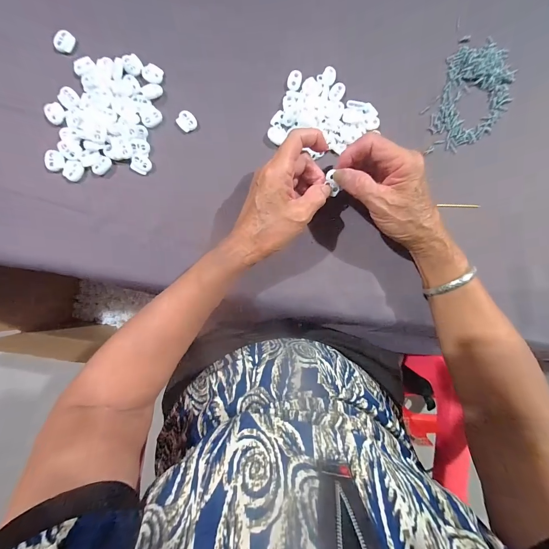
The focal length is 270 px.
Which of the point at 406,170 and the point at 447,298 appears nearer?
the point at 406,170

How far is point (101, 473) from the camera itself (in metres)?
0.203

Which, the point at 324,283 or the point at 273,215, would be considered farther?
the point at 324,283

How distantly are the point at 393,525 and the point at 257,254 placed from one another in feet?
0.735

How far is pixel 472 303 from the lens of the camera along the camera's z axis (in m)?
0.267

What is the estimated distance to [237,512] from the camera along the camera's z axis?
0.171m

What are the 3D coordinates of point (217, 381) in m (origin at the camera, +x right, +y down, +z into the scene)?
(-0.073, 0.137, 0.341)

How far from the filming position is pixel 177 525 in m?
0.174

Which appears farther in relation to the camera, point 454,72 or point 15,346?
point 15,346

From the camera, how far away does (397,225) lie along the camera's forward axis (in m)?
0.257

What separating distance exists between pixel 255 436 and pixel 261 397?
7.0 centimetres

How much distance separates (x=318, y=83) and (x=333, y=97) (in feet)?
0.078

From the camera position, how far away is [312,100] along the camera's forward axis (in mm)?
306

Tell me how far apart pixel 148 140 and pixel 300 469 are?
0.352m

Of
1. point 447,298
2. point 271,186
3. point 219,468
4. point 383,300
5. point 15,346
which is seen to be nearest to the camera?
point 219,468

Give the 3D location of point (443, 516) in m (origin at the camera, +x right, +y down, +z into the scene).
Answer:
(0.125, 0.179, 0.198)

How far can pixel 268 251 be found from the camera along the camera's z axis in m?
0.254

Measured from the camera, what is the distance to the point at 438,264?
271 mm

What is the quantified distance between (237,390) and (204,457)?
104 millimetres

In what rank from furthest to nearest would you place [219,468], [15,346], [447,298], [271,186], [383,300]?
[15,346]
[383,300]
[447,298]
[271,186]
[219,468]

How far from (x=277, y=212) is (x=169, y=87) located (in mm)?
206

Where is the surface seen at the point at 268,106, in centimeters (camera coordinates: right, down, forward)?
(-0.8, -22.3, 35.6)

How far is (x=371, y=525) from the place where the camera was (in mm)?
180
